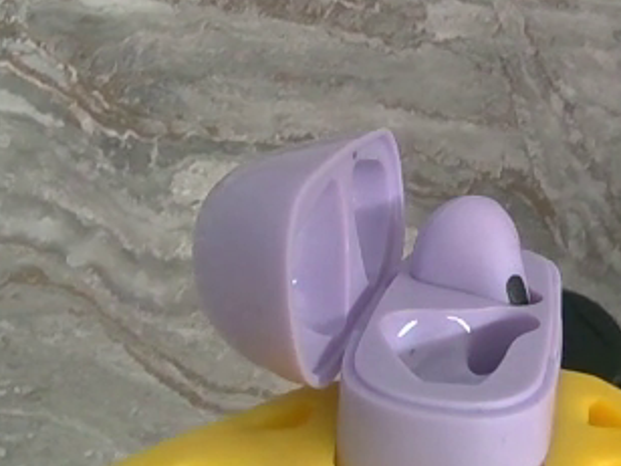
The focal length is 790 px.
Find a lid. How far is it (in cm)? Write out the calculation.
Pixel: (299, 237)
Endpoints: (284, 152), (330, 381)
Apparent size = sqrt((330 - 284)^2 + (381 - 152)^2) = 234 px
Real size ≈ 2.3 cm
Distance = focal length * real size / apparent size = 790 * 2.3 / 234 = 7.8 cm
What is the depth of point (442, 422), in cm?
6.5
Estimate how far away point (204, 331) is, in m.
0.26
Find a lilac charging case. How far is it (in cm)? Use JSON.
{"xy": [438, 337], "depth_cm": 8.2}
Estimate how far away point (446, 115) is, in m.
0.38
